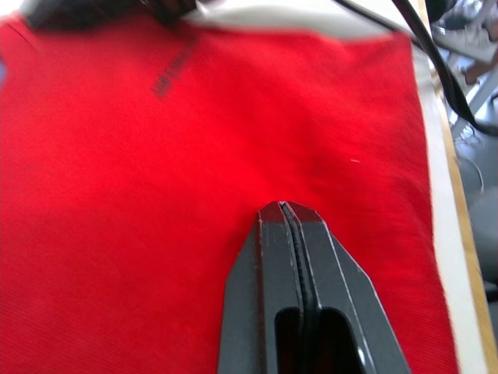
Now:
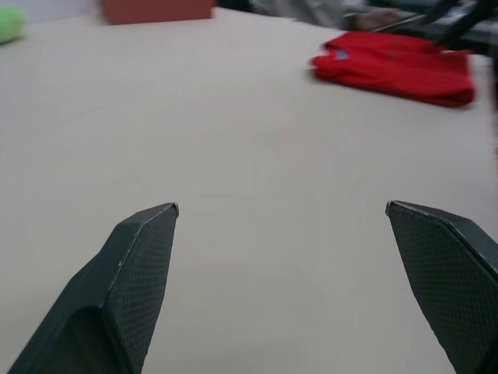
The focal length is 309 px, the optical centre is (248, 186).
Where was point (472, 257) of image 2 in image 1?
on the gripper
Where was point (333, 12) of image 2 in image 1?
out of view
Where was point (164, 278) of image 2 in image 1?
on the gripper
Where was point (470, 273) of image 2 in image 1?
on the gripper
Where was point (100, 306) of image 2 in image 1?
on the gripper
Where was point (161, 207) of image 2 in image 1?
on the gripper
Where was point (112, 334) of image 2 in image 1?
on the gripper
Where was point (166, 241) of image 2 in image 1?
on the gripper
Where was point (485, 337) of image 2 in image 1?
on the gripper
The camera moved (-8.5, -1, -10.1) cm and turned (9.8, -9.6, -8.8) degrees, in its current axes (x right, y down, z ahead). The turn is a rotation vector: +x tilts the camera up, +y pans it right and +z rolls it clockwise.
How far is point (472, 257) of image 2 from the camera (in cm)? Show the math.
Same point in image 1: it moves with the camera, so can't triangulate
Depth by eye ≈ 6.3 cm
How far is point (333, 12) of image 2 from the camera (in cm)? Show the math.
Same point in image 1: out of view, so can't triangulate
Depth by eye ≈ 95.1 cm
